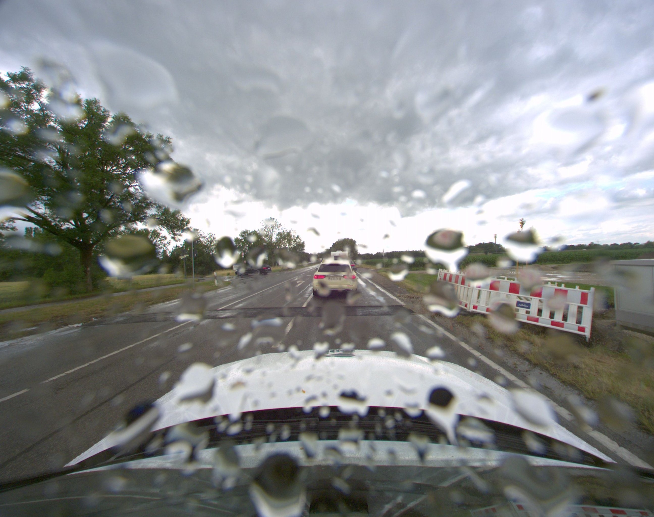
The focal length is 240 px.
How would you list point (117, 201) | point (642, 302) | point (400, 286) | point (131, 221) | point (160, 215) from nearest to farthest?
point (642, 302), point (400, 286), point (131, 221), point (117, 201), point (160, 215)

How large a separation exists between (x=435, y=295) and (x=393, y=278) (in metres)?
10.1

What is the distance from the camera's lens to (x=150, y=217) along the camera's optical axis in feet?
60.5

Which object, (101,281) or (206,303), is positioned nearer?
(206,303)

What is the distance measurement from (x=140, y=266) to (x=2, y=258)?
2911cm

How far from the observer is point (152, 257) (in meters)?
57.6

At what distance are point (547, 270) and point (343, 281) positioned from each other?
1071 inches

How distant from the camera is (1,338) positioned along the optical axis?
578 centimetres

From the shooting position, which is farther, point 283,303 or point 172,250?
point 172,250

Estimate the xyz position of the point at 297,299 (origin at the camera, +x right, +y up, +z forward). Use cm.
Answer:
(-130, -162, 942)

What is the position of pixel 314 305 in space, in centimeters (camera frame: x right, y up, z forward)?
(-62, -169, 871)

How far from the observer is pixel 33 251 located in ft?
167

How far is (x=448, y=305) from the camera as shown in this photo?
7605 millimetres

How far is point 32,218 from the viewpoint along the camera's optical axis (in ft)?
49.1

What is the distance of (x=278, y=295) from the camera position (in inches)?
419

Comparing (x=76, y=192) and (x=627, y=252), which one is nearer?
(x=76, y=192)

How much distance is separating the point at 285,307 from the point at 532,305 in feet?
27.7

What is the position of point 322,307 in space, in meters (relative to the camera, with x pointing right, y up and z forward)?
(-0.30, -1.61, 7.94)

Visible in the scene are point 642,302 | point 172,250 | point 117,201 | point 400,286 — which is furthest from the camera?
point 172,250

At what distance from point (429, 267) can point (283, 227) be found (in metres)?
33.8

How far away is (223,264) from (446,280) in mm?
65344

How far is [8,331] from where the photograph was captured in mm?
6901

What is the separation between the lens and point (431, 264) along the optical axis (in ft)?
126
